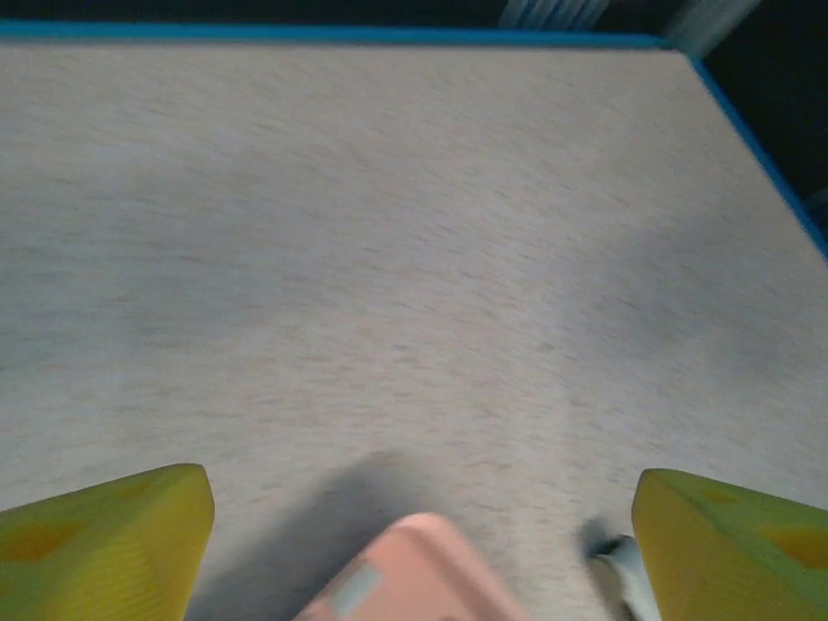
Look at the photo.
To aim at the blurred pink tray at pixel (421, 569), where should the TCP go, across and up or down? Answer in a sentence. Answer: For a straight-on approach to the blurred pink tray at pixel (421, 569), shift the end effector 0.1 cm to the right and 16.9 cm down.
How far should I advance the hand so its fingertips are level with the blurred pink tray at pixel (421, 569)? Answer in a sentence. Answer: The blurred pink tray at pixel (421, 569) lies ahead of the gripper tips, along the gripper axis, by 10.5 cm.
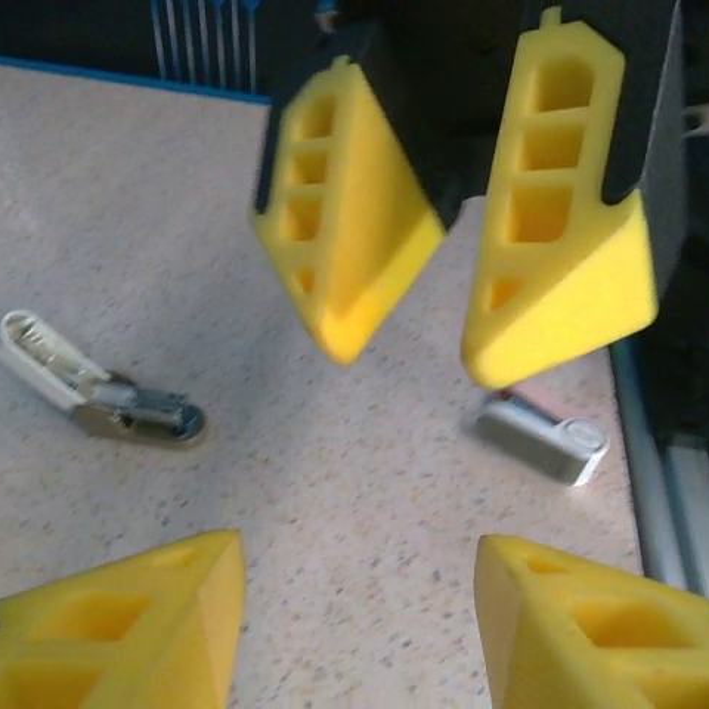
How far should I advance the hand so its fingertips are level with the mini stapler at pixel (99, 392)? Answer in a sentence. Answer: The mini stapler at pixel (99, 392) lies ahead of the gripper tips, along the gripper axis, by 18.4 cm.
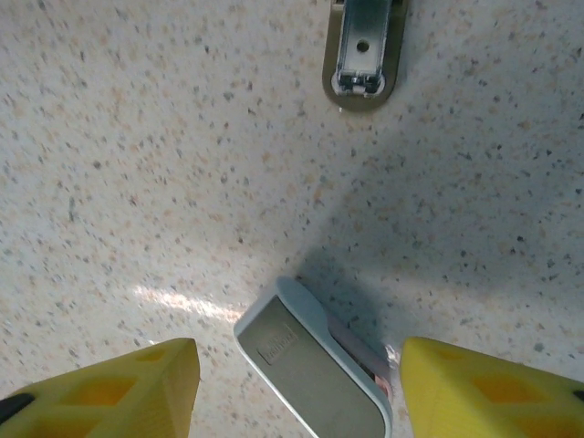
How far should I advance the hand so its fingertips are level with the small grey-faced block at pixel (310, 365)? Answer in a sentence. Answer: The small grey-faced block at pixel (310, 365) lies ahead of the gripper tips, along the gripper axis, by 2.0 cm.
